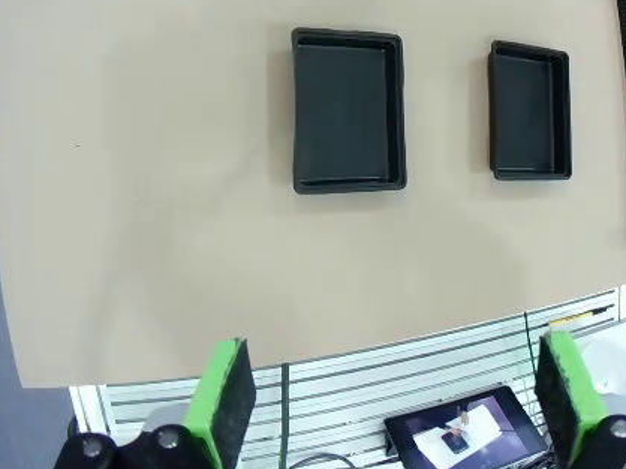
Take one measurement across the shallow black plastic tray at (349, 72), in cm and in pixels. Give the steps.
Real span ≈ 12.9 cm
Opposite edges: (296, 111), (402, 110)
Span in the image = √((402 - 296)² + (111 - 110)²) = 106 px
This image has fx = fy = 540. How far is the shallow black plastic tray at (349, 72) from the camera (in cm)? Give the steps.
Distance = focal length · real span / span in the image = 540 · 12.9 / 106 = 65.7 cm
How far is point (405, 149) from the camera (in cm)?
66.0
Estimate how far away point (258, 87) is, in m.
0.608
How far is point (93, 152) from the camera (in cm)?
53.4
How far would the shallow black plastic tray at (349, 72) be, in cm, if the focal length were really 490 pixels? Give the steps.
Distance = focal length · real span / span in the image = 490 · 12.9 / 106 = 59.6 cm
